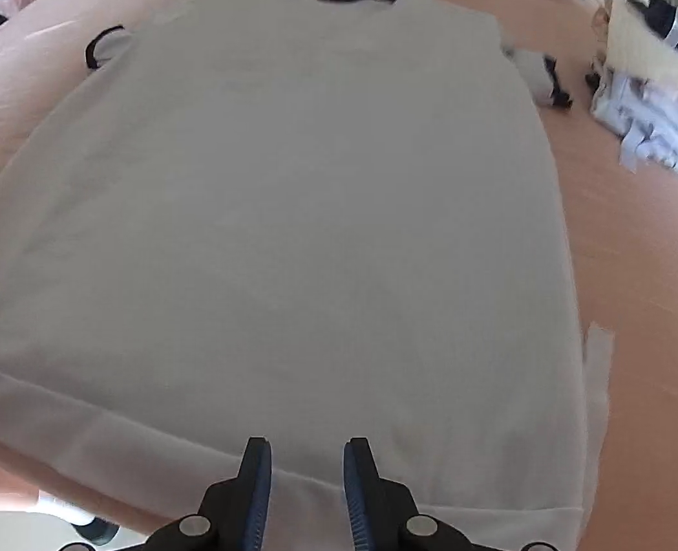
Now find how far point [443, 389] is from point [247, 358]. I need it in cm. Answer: 8.6 cm
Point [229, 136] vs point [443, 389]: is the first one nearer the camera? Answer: No
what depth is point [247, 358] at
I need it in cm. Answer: 16.5 cm
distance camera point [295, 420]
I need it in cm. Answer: 14.9 cm
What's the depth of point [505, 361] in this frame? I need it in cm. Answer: 17.1 cm
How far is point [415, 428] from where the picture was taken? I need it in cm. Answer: 15.1 cm
